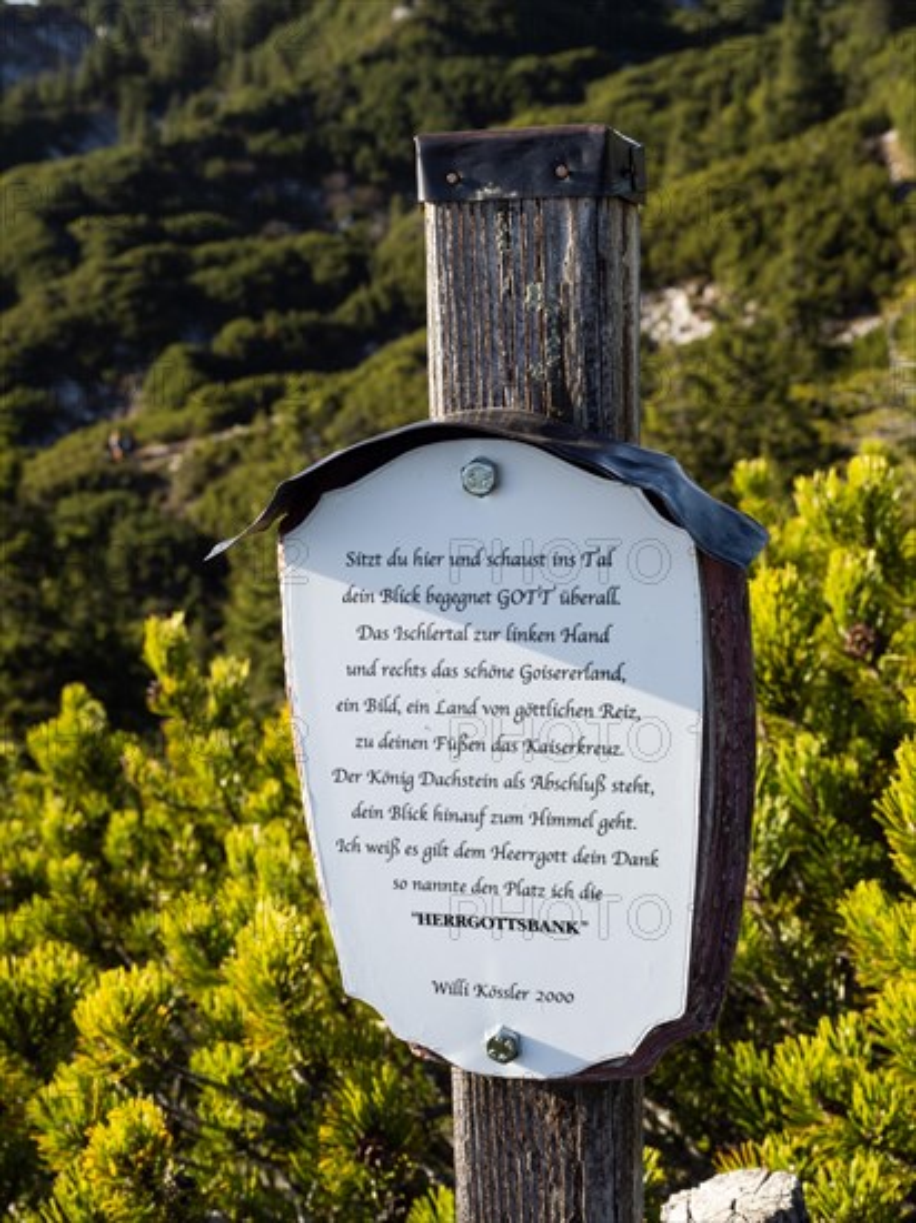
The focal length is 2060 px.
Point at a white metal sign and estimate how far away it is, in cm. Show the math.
Pixel: (499, 750)
Endpoints: (463, 443), (539, 1075)
Size in pixels = sqrt((539 - 463)**2 + (1075 - 443)**2) = 637 px
Actual size ~ 30.0 cm
Depth = focal length * actual size / size in pixels = 2060 * 30.0 / 637 = 97.0 cm
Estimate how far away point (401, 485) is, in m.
0.99
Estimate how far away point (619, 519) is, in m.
0.95
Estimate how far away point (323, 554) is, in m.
1.00
